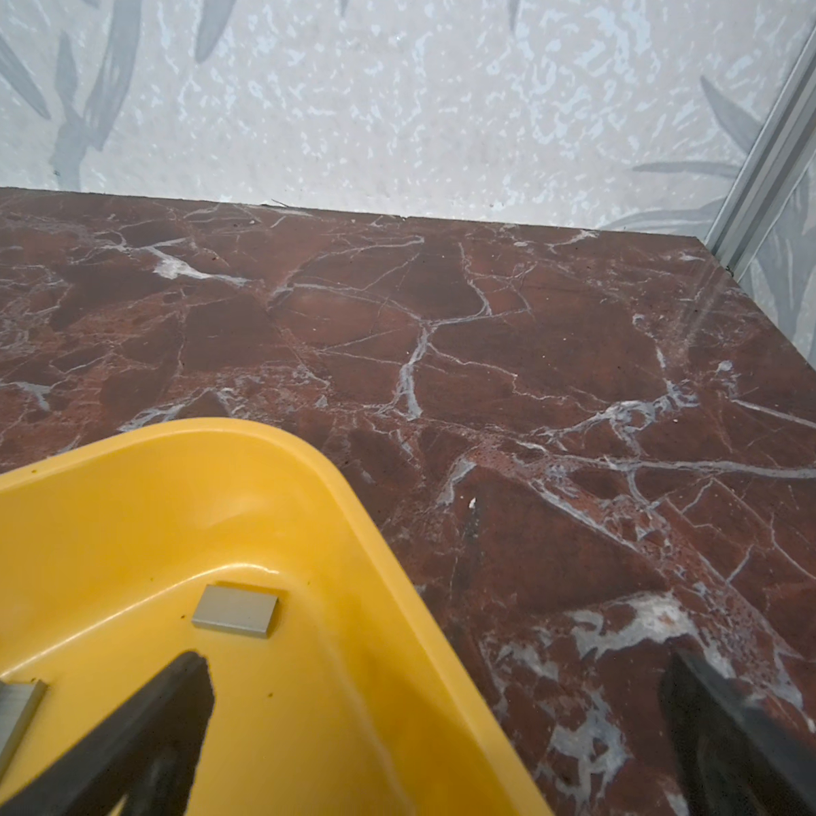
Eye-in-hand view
If the gripper were to line up with the yellow tray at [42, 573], would it shift left or right?
Left.
What is the projected distance from the fingertips to the yellow tray along the approach direction (centimetres)? No need to be exact.
4 centimetres.
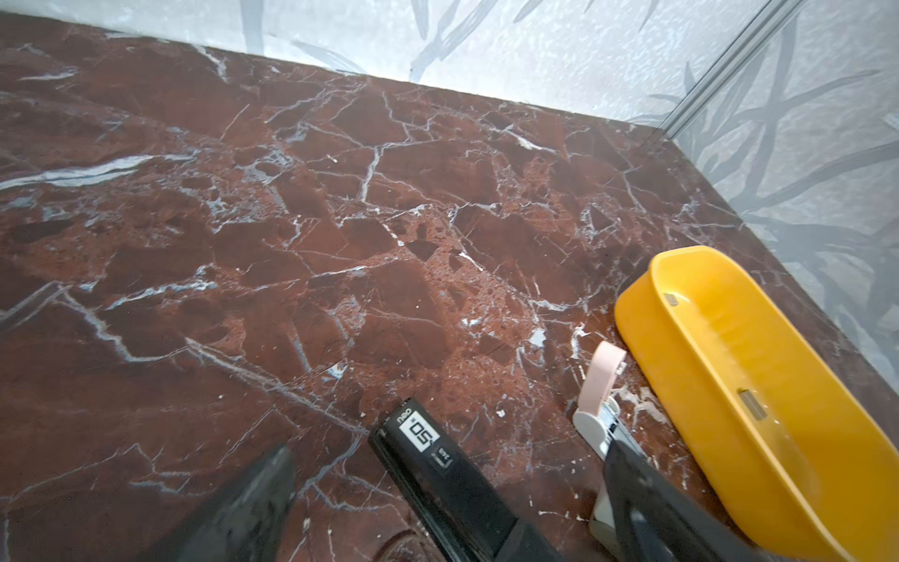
If the gripper were to line up with the yellow tray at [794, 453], would it shift left or right?
Right.
What is the projected distance from the fingertips to the yellow tray along the approach direction (centimetres)? No need to be exact.
14 centimetres.
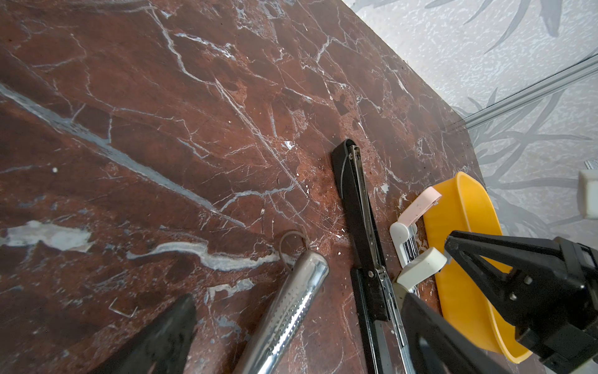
If the gripper were to line up with the shiny metal bar at [281, 321], would it shift left or right?
Left.
What is the projected distance from the fingertips to the shiny metal bar at [281, 321] along the approach direction (centimetres)? No need to be exact.
3 centimetres.
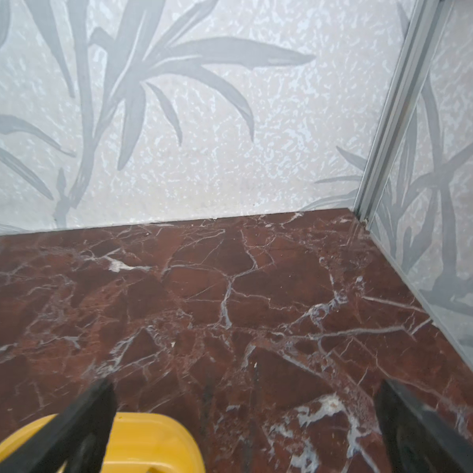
If the gripper were to line up with the yellow plastic tray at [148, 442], would it shift left or right?
Left.
What is the projected distance from the fingertips to the yellow plastic tray along the approach direction (centimetres)? No need to be exact.
5 centimetres.
